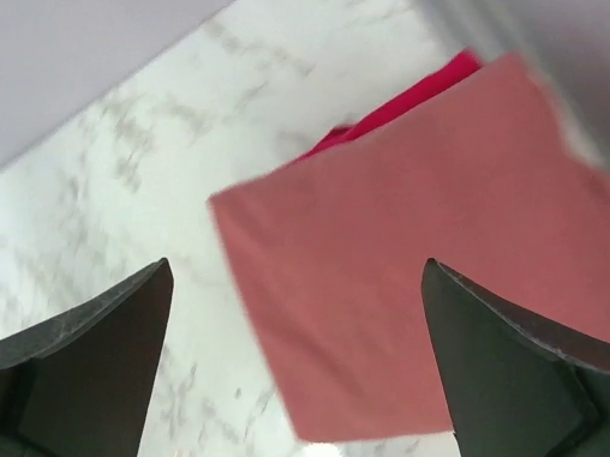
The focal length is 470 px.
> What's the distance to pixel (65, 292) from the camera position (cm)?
Roughly 56 cm from the viewpoint.
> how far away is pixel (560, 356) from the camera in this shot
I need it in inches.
About 3 in from the camera.
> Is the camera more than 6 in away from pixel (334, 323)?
Yes
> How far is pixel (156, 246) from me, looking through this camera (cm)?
Pixel (156, 246) sits about 53 cm away.
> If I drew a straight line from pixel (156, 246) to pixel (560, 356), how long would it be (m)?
It's about 0.50 m.
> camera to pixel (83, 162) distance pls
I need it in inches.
Its depth is about 23 in.
